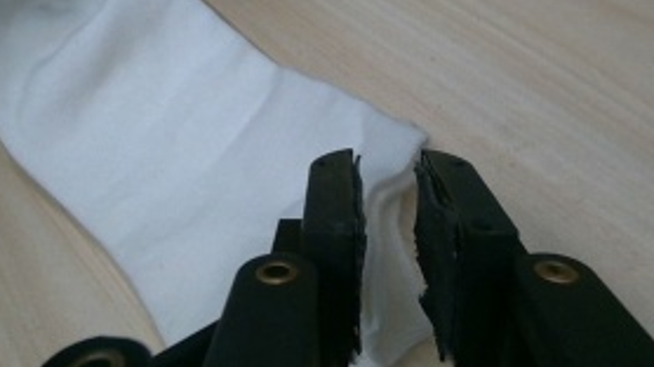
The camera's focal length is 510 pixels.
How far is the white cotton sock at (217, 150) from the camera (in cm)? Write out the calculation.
Real span ≈ 8.5 cm
Edges: (134, 285), (272, 61)
Span in pixels = sqrt((272 - 134)^2 + (285 - 61)^2) = 263 px
Depth = focal length * real span / span in pixels = 510 * 8.5 / 263 = 16.5 cm
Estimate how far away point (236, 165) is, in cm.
16.2
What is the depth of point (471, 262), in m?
0.07
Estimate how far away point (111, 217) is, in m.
0.17
